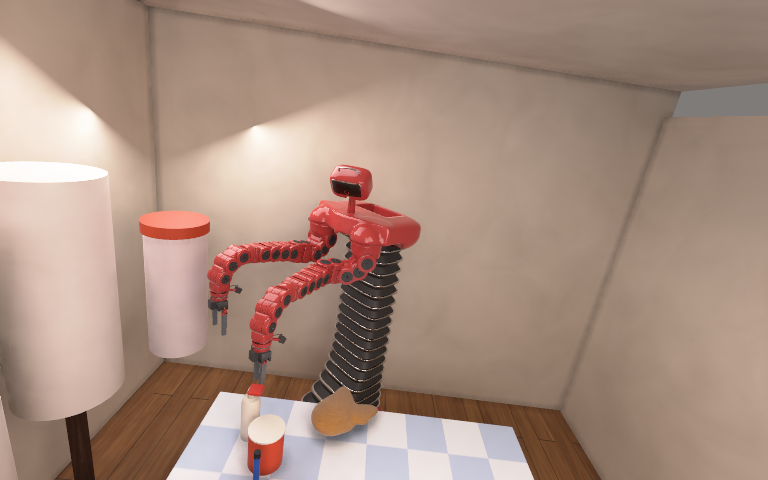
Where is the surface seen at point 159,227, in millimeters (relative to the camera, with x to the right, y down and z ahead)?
(-938, -52, 1533)

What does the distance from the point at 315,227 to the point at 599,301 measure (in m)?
2.053

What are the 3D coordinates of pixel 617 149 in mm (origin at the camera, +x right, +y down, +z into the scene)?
(1442, -559, 2267)

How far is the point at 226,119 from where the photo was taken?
2.224m

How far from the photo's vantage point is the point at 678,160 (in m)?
2.067

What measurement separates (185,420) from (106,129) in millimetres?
1746

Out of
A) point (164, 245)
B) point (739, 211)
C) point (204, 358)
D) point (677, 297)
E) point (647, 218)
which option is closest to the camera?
point (164, 245)

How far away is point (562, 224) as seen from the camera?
2.415 metres

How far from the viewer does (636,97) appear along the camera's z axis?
7.136ft

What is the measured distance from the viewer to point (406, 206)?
7.819ft

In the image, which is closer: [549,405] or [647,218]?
[647,218]

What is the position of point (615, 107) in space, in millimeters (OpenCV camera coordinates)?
(1383, -791, 2193)

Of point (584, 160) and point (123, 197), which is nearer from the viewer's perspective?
point (123, 197)

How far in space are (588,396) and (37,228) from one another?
10.115 ft

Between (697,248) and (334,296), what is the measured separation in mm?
2102

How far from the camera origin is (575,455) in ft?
8.110

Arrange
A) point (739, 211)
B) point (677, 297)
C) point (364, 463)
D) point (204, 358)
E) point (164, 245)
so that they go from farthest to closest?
point (204, 358)
point (677, 297)
point (739, 211)
point (164, 245)
point (364, 463)

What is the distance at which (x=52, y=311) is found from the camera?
48.33 inches

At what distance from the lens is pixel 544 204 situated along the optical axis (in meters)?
2.375

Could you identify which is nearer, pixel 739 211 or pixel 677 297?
pixel 739 211

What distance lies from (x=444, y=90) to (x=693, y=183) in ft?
4.685

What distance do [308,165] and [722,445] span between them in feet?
8.173

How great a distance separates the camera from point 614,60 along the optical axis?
1.693 m
